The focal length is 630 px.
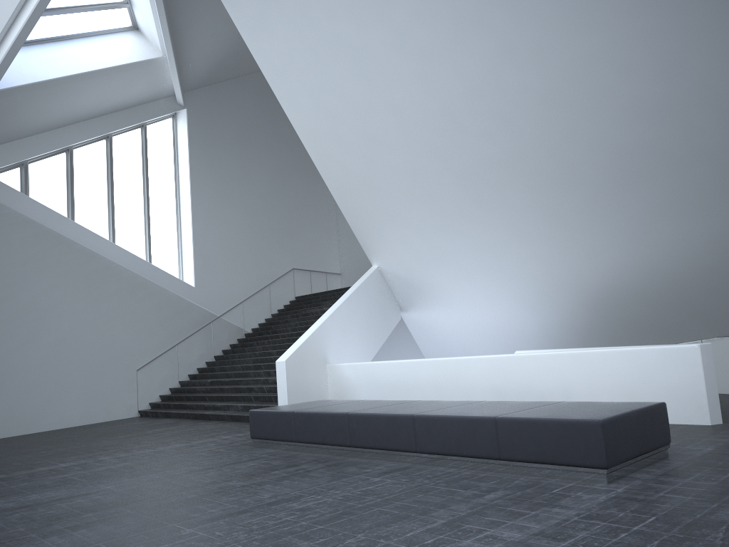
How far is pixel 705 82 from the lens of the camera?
323 inches

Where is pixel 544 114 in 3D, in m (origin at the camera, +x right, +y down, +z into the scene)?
(2.90, -2.56, 10.15)

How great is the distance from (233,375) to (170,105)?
8.91 metres

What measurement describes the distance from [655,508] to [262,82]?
2233 cm

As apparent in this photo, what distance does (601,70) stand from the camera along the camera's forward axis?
8.92 metres

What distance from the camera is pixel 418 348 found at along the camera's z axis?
23.9 m

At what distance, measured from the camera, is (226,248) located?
21335 mm

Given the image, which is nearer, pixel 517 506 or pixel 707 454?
pixel 517 506

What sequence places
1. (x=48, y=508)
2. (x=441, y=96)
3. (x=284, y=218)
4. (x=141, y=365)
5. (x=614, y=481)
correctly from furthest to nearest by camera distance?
1. (x=284, y=218)
2. (x=141, y=365)
3. (x=441, y=96)
4. (x=48, y=508)
5. (x=614, y=481)

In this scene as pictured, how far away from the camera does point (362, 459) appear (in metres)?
7.89

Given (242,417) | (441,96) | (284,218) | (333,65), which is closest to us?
(441,96)

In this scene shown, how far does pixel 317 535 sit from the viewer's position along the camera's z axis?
4761 millimetres

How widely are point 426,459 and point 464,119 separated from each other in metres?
6.45

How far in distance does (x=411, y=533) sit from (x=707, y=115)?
709 cm

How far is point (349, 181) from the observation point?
15.3m

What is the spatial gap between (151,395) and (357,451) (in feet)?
38.0

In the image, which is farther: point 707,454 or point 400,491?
point 707,454

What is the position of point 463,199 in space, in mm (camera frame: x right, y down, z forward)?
(2069, -1561, 13249)

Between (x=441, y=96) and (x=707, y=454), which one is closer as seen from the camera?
(x=707, y=454)

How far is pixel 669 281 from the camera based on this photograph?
11697 millimetres

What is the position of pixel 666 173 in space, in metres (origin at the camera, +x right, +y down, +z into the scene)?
(4.66, -1.54, 9.74)

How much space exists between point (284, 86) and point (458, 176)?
4258 mm

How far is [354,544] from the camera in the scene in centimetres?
448
